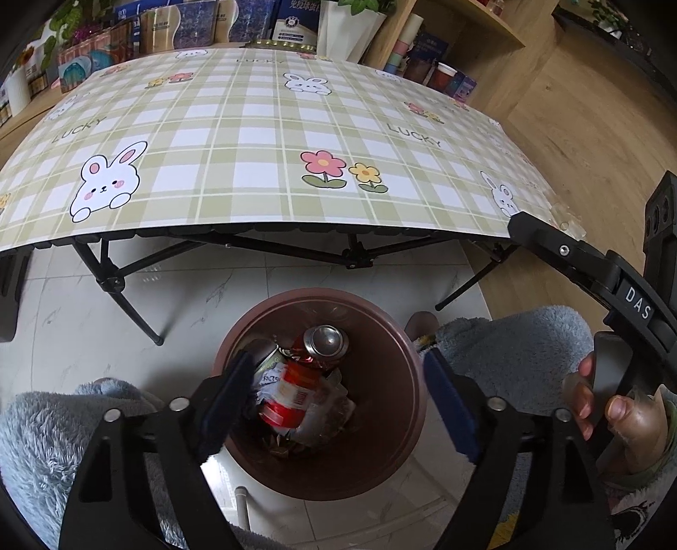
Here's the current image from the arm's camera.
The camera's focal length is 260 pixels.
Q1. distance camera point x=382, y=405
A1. 36.8 cm

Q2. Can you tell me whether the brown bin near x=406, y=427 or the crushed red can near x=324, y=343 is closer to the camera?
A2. the brown bin

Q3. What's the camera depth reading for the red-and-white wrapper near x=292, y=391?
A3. 32.0 cm

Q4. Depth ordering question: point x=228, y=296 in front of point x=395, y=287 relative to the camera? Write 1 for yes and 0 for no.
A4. 1

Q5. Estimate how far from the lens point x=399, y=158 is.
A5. 25.9 cm

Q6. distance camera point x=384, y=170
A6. 23.7 cm

